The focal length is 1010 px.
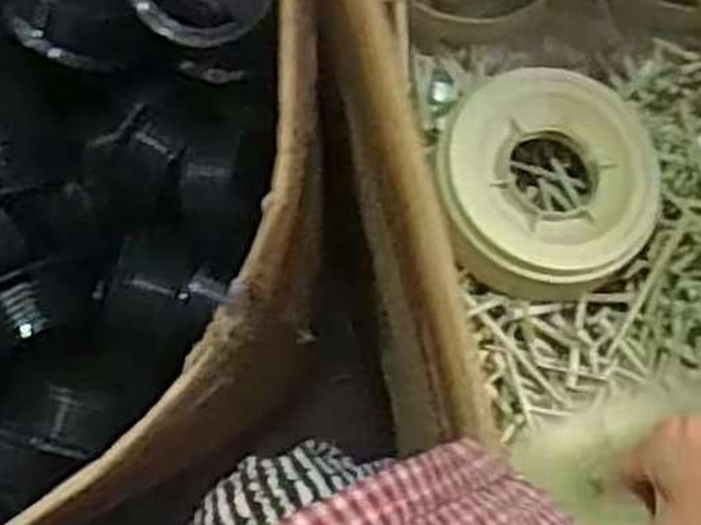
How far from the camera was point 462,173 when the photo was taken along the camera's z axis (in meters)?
0.690

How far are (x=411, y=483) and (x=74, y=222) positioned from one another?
25.8 centimetres

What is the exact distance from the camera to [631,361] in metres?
0.715

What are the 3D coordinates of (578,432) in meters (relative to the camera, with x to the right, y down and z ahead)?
(0.130, 0.097, 0.565)

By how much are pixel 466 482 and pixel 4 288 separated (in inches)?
9.60

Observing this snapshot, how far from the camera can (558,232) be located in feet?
2.279

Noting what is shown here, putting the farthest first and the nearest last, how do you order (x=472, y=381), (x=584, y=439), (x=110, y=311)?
(x=584, y=439)
(x=110, y=311)
(x=472, y=381)

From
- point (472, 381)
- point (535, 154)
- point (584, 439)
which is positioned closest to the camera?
point (472, 381)

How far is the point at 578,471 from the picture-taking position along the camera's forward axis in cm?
55.6

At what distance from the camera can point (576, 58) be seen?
2.608 feet

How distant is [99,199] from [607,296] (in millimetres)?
390

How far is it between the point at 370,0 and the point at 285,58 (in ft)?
0.145

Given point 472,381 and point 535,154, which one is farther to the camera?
point 535,154

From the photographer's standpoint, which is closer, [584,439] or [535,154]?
[584,439]

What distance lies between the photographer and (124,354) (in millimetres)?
485

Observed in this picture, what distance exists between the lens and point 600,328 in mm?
706

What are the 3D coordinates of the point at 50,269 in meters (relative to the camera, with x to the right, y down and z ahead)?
(-0.138, 0.004, 0.482)

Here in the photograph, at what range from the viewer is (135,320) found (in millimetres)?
489

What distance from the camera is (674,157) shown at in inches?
30.50

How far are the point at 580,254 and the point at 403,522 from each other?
43.2 centimetres

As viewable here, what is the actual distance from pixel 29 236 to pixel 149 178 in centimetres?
6.6

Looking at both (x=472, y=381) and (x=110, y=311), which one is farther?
(x=110, y=311)

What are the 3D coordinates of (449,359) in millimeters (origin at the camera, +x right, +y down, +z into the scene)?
(41, 40, 414)
